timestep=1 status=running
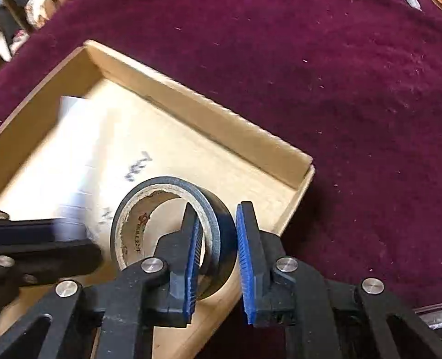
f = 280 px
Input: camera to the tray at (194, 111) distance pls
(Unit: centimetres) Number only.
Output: 16.6
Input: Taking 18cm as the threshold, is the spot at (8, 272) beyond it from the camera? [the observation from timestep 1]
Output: No
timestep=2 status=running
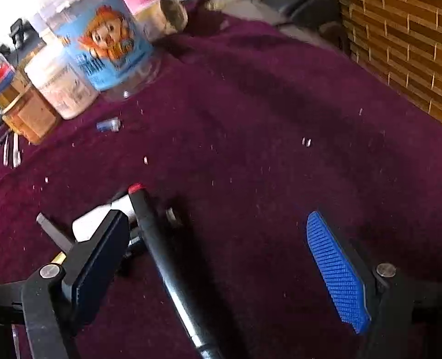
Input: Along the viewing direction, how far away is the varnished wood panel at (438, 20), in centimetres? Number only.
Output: 46.2
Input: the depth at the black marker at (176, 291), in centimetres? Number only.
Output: 14.8
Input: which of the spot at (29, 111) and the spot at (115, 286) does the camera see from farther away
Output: spot at (29, 111)
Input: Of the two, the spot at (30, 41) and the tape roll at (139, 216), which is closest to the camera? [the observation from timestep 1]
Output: tape roll at (139, 216)
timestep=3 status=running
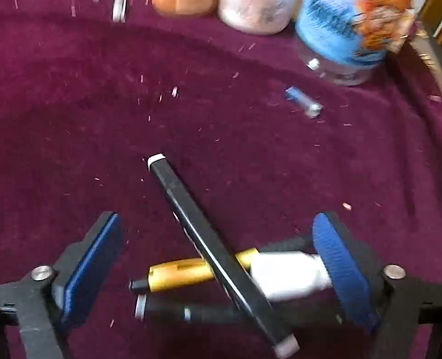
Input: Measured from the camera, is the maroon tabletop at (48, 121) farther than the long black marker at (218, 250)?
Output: Yes
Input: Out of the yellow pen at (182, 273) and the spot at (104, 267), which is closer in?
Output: spot at (104, 267)
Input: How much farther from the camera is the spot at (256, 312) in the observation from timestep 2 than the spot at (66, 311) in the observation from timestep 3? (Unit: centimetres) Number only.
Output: 8.1
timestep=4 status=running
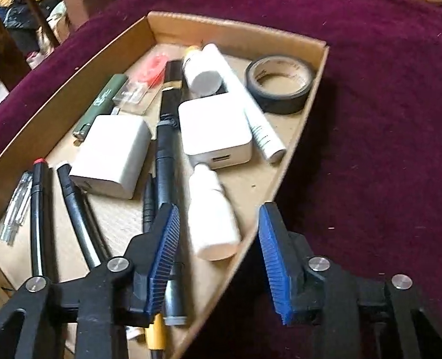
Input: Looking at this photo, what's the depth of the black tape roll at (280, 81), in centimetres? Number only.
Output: 22.8
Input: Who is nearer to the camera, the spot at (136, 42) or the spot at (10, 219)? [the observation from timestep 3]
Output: spot at (10, 219)
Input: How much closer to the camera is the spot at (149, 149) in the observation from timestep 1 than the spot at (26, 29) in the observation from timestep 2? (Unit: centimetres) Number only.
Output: 91.5
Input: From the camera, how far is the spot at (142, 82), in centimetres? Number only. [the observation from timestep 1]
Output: 18.0
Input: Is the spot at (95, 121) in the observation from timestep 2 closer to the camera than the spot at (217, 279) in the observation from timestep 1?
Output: No
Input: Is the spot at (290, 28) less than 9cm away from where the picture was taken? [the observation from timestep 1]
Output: No
